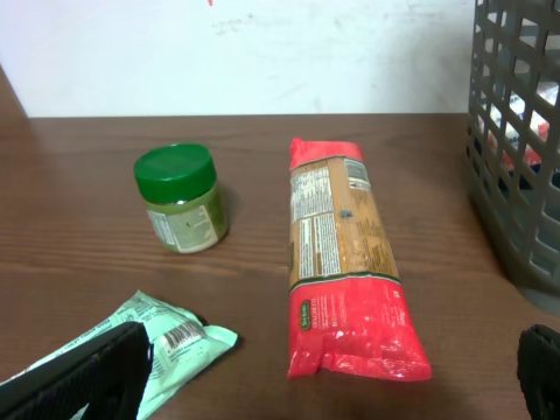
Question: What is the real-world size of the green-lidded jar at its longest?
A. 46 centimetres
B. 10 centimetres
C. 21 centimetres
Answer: B.

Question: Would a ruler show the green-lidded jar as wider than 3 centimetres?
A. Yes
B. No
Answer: A.

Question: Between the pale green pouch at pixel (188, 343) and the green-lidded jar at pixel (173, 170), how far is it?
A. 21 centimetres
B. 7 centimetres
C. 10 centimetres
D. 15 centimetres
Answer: D.

